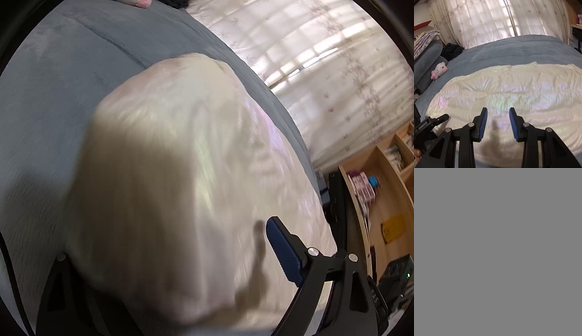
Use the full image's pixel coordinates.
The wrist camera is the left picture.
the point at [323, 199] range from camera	1061 mm
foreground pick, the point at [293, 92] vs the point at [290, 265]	the point at [290, 265]
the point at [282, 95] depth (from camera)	1079 mm
